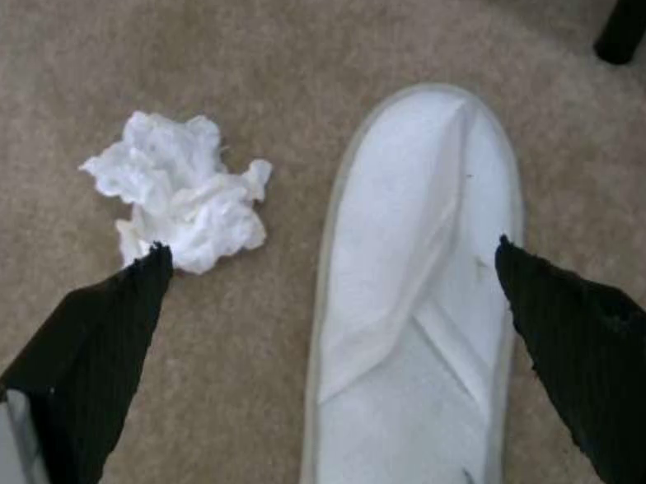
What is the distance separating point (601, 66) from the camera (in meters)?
0.319

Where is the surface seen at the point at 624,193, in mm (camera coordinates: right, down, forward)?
(193, -23, 266)

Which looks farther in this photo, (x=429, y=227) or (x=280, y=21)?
(x=280, y=21)

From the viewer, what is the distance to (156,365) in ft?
0.719

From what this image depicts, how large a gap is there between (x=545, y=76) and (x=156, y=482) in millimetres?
336

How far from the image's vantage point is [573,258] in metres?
0.246

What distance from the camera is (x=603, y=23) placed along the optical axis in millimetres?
341

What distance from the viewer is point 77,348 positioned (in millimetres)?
72

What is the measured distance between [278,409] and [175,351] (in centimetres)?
6.5

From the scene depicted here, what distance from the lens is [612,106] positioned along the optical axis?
30.1cm

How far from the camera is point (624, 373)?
0.080 meters

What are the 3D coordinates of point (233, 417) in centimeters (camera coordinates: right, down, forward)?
(-4.7, 7.0, 20.6)

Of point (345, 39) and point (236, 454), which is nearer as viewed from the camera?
point (236, 454)

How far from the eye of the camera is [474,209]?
0.761 feet

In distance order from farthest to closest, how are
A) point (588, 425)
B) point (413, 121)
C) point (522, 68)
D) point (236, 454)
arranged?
point (522, 68)
point (413, 121)
point (236, 454)
point (588, 425)

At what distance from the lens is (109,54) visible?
34.3 centimetres

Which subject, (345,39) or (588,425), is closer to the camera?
(588,425)

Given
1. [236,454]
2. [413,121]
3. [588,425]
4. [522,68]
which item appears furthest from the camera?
[522,68]

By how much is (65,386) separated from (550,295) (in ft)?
0.350

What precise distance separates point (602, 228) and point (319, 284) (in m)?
0.178

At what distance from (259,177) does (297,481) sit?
0.478 ft

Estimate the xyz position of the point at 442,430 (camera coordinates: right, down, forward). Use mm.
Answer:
(55, 66, 186)

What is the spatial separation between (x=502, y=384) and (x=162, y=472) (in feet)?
0.572
